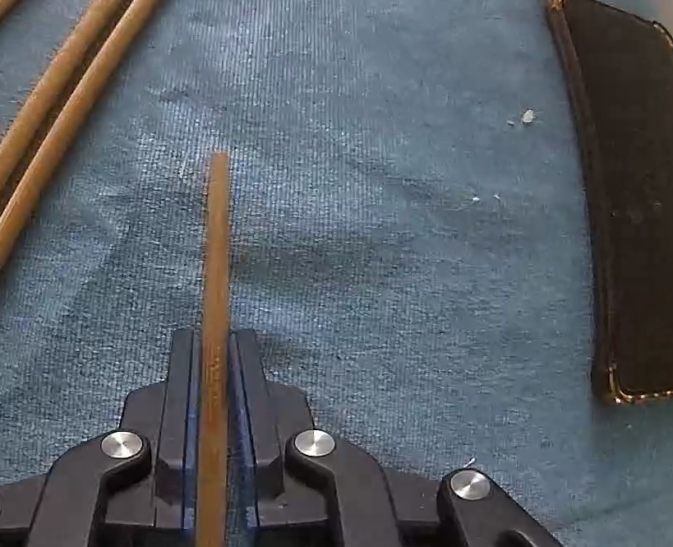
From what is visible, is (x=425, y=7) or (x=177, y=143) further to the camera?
(x=425, y=7)

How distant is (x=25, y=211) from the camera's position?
11.7cm

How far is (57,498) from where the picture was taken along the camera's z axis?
0.062 meters

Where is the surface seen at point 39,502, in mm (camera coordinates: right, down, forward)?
(-41, 36, 60)

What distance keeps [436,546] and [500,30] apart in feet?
0.562

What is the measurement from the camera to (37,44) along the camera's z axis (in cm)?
12.8

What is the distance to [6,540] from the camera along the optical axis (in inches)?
2.21

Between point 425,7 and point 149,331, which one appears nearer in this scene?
point 149,331

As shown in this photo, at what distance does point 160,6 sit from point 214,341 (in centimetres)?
10.8

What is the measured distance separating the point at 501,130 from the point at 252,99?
0.084 metres

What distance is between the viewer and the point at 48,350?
0.116 meters

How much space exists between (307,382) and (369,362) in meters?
0.018

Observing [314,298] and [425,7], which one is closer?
[314,298]

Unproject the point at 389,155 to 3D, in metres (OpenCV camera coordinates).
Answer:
(0.017, -0.035, 0.149)

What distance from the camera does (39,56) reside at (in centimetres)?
12.7

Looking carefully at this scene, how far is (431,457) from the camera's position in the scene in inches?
5.38

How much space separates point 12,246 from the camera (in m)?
0.116
